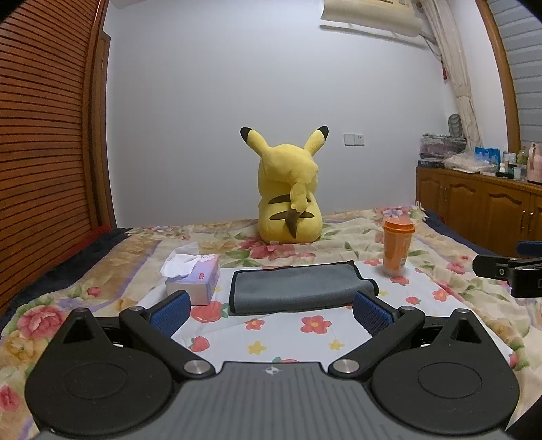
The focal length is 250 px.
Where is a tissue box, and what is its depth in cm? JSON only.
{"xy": [200, 284], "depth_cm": 47.9}
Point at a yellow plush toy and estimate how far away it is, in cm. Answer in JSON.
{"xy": [290, 216], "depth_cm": 83.2}
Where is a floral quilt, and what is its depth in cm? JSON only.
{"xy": [123, 277], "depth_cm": 60.8}
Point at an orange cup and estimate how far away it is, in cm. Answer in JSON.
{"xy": [398, 228], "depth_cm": 54.3}
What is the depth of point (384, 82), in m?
1.658
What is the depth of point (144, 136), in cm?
166.1
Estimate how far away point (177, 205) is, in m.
1.842
